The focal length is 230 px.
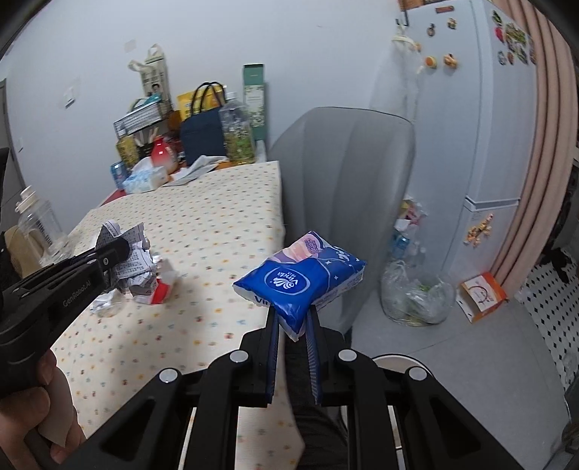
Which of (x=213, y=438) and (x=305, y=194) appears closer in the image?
(x=213, y=438)

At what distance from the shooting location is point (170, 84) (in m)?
0.816

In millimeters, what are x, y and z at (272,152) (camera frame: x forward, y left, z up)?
(697, 53, 259)

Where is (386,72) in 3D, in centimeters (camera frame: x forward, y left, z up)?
(84.3, -46.1, 79.1)

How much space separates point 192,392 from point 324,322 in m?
0.530

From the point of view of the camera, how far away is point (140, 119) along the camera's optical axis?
0.770 metres

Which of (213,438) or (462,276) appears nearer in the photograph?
(213,438)

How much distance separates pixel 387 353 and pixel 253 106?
3.942 ft

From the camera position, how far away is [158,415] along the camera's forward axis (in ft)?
0.138

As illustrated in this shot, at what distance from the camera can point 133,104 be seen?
2.544 ft

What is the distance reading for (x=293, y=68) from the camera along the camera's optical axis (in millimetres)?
852

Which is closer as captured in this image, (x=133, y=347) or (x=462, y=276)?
(x=133, y=347)

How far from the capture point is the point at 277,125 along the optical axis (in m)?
1.007

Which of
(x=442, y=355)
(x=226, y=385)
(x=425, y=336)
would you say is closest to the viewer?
(x=226, y=385)

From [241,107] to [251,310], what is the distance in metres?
0.577

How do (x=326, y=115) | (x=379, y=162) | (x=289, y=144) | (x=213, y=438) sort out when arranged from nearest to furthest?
(x=213, y=438) < (x=379, y=162) < (x=326, y=115) < (x=289, y=144)

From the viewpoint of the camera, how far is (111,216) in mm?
531

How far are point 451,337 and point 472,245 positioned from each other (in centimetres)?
44.5

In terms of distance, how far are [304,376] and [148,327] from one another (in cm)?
23.5

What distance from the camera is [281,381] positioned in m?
0.206

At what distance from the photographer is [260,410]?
16.0 cm

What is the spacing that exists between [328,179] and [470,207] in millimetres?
605

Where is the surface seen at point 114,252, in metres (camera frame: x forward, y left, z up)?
(0.144, 0.137, -0.011)
